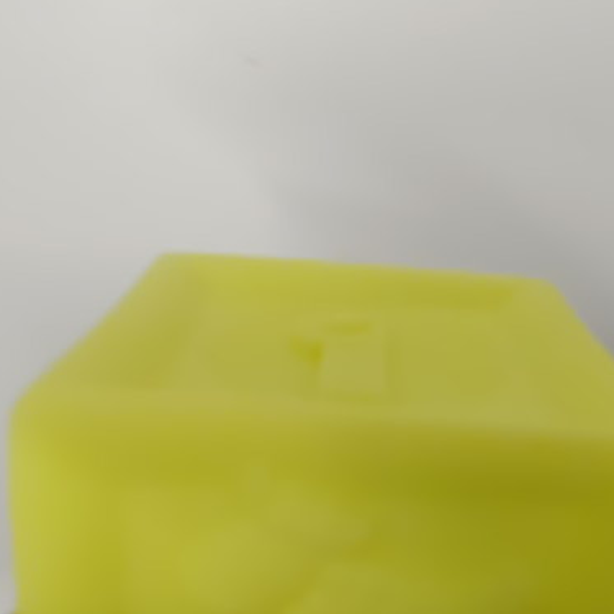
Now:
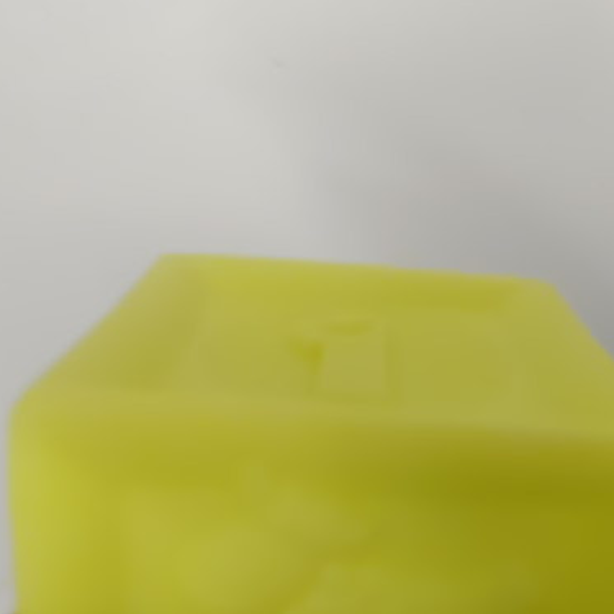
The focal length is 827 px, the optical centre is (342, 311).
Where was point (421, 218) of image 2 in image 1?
[447, 265]
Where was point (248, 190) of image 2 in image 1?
[217, 230]
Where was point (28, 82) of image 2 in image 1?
out of view
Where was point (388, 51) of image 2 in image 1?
[404, 45]
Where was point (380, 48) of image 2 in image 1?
[393, 40]
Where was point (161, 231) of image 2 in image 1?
[103, 283]
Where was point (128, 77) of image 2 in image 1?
[54, 81]
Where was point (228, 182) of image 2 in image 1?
[191, 219]
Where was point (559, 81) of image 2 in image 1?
out of view
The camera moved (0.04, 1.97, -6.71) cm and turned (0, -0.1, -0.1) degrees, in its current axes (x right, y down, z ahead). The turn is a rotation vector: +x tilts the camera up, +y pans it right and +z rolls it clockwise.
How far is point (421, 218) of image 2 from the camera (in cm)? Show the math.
Match in image 1: (447, 265)
Lens distortion: small
With the camera's turn undone = (447, 265) rotated by (0, 0.1, 0.1) degrees = (449, 265)
Disparity in y = 265 - 218 = 47 px
Pixels from centre = 265 - 311 = -46 px
Depth = (focal length * move down - pixels from centre * move ahead) / disparity = (827 * 1.97 - (-46) * (-6.71)) / 47 = (1629.19 - 308.66) / 47 = 1320.53 / 47 = 28.1 cm
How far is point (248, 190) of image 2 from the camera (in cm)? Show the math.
Match in image 1: (217, 230)
Lens distortion: small
With the camera's turn undone = (217, 230) rotated by (0, 0.1, 0.1) degrees = (219, 230)
Disparity in y = 230 - 190 = 40 px
Pixels from centre = 230 - 311 = -81 px
Depth = (focal length * move down - pixels from centre * move ahead) / disparity = (827 * 1.97 - (-81) * (-6.71)) / 40 = (1629.19 - 543.51) / 40 = 1085.68 / 40 = 27.1 cm
